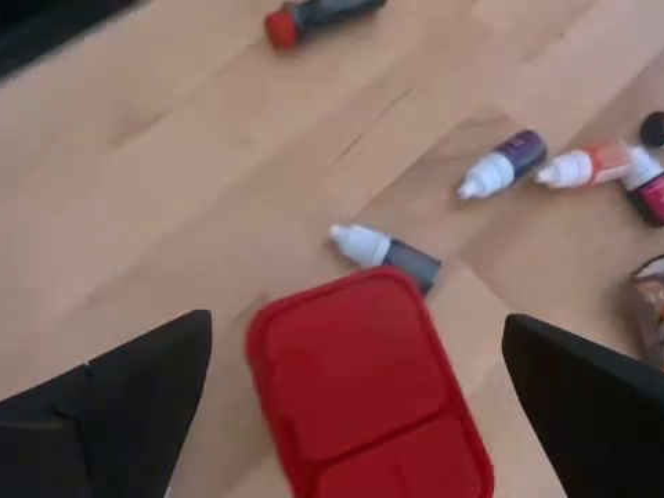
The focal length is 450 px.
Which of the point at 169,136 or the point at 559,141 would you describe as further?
the point at 559,141

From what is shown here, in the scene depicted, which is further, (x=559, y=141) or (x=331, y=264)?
(x=559, y=141)

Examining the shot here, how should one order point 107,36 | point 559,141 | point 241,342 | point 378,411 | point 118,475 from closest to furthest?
point 118,475
point 378,411
point 241,342
point 107,36
point 559,141

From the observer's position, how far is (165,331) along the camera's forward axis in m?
0.09

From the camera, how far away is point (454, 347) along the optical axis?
7.80 inches

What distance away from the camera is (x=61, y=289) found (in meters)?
0.18

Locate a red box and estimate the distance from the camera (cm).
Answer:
(365, 383), 10.7 cm

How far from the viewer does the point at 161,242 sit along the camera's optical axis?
18.9cm

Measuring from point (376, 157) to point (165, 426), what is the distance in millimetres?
164

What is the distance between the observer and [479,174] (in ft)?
0.68

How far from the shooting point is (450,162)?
222 mm

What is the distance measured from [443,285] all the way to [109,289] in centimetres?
14.3

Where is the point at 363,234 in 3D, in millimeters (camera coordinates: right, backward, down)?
(13, -190, -6)

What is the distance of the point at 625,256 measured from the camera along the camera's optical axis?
8.87 inches

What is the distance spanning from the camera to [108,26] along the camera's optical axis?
0.21m

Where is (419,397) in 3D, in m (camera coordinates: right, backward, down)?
(0.021, -0.108, 0.036)

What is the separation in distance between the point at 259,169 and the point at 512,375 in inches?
5.60

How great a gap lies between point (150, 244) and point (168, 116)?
6.1 cm
